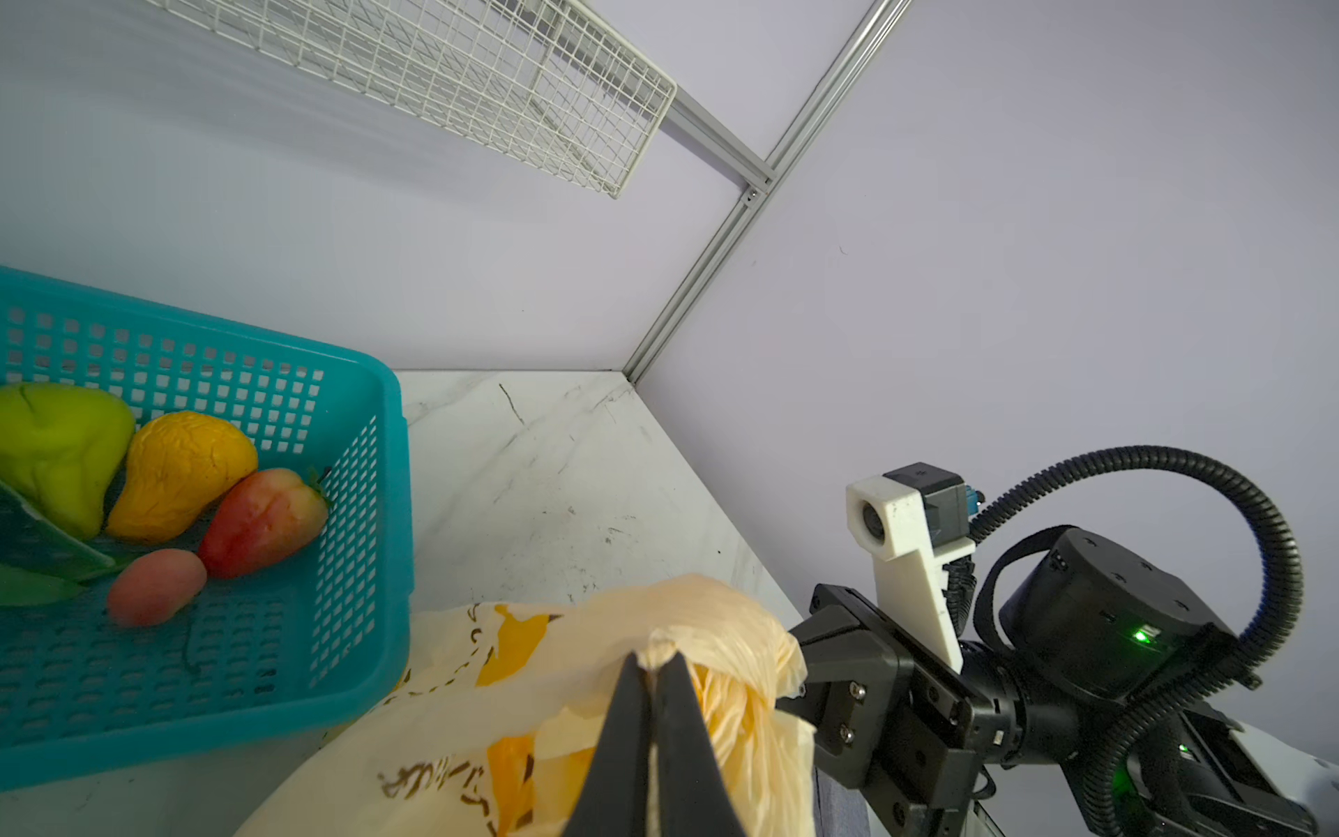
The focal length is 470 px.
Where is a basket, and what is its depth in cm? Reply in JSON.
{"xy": [286, 649], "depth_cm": 31.6}
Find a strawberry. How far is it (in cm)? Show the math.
Location: (272, 515)
Edge pixels: (236, 486), (280, 560)
Size in pixels = sqrt((280 - 236)^2 + (560 - 486)^2) = 86 px
Physical size: about 5.7 cm
Distance = focal length * physical size / size in pixels = 470 * 5.7 / 86 = 31.2 cm
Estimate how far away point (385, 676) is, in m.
0.25
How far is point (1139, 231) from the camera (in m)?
0.52
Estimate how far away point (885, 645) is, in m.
0.23
